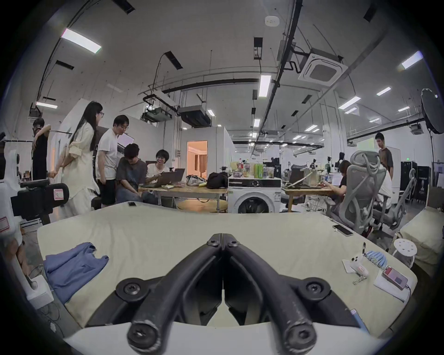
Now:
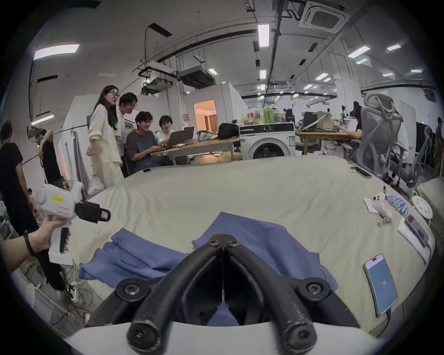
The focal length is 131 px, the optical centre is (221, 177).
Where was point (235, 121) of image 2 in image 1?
[224, 168]
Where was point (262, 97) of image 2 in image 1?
[252, 144]
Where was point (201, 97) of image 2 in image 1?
[196, 136]
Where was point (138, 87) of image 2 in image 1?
[139, 111]
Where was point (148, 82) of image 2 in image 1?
[149, 109]
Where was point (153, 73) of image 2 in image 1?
[157, 102]
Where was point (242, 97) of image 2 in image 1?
[233, 142]
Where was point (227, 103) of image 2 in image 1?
[218, 146]
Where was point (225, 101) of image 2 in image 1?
[217, 145]
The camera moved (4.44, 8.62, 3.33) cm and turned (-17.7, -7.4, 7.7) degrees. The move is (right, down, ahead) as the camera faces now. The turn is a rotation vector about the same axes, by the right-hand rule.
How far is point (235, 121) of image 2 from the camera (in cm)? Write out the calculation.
In image 1: (224, 168)
Lens distortion: small
Without the rotation = (224, 168) rotated by (17.7, 7.4, -7.7) degrees = (238, 123)
Disparity in x = 238 - 235 = 3 px, too small to triangulate
Estimated depth ≈ 251.9 cm
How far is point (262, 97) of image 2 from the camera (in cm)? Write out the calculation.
In image 1: (252, 144)
Lens distortion: too large to triangulate
Estimated depth ≈ 691.0 cm
